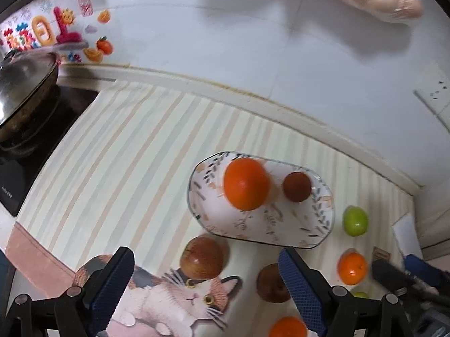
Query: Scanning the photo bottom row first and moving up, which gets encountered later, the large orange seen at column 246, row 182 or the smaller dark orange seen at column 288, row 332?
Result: the large orange
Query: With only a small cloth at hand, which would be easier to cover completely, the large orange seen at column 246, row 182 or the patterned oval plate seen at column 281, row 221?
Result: the large orange
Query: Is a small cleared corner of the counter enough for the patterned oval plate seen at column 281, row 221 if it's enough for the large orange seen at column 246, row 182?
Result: no
